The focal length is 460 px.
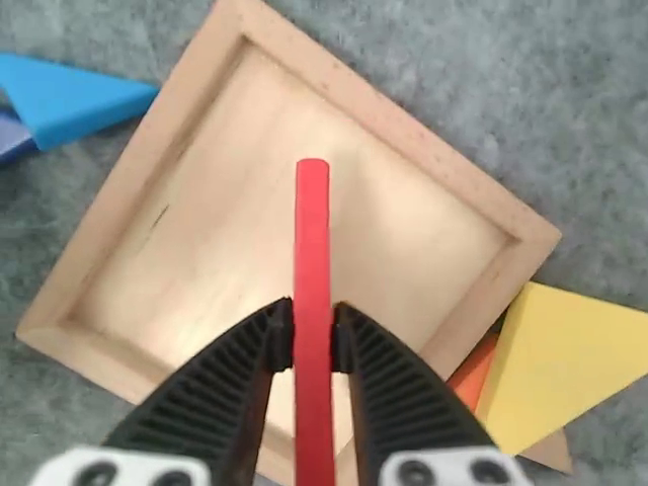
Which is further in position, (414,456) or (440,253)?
(440,253)

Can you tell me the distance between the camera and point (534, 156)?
5.89 inches

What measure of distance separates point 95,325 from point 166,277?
29 mm

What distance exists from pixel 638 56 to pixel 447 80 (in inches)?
2.43

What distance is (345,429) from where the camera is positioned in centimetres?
16.3

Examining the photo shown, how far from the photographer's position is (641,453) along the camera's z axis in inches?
6.98

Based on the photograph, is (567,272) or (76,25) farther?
(567,272)

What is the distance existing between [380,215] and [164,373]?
0.295ft

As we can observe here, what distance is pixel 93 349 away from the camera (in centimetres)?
15.0

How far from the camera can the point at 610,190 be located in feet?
0.505

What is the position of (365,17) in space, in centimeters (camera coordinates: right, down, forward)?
(1.4, -6.5, 13.8)

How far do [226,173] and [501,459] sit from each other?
107 millimetres

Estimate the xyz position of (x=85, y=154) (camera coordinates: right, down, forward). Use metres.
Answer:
(-0.072, -0.026, 0.143)

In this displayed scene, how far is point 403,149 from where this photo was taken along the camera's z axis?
13.8 centimetres

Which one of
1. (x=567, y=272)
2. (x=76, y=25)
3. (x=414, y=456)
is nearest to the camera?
(x=414, y=456)

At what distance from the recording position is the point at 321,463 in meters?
0.110

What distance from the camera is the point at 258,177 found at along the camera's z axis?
0.477 feet

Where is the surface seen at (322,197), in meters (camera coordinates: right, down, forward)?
(0.001, -0.011, 0.123)

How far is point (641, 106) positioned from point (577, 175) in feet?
0.096

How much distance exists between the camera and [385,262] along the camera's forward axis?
15.1 cm

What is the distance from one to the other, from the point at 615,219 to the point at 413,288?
73mm

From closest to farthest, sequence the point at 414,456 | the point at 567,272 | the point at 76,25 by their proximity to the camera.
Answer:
1. the point at 414,456
2. the point at 76,25
3. the point at 567,272

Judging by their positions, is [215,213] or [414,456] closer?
[414,456]
